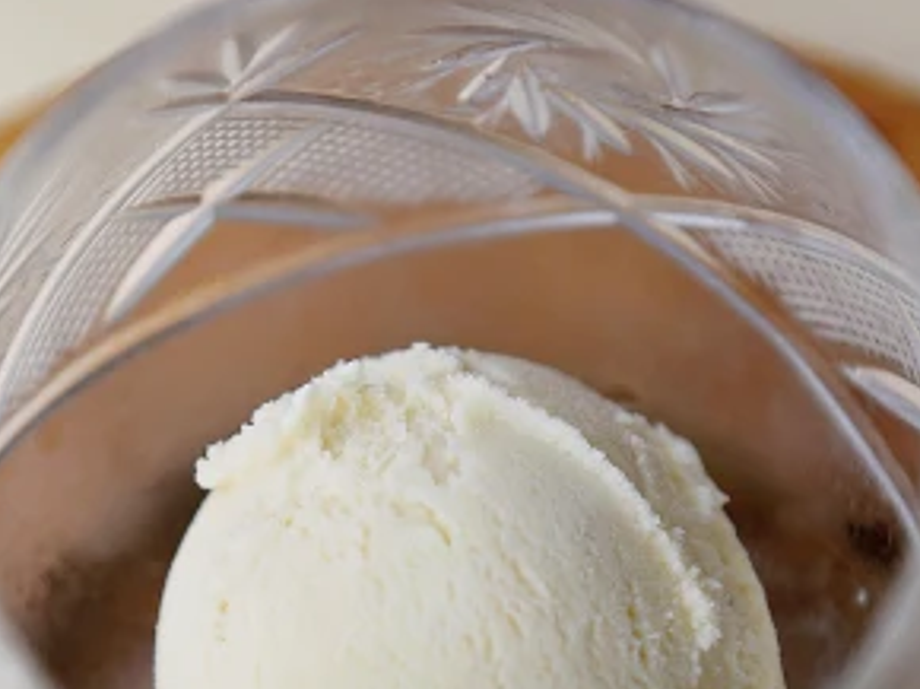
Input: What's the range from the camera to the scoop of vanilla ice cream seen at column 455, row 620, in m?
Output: 0.326 m
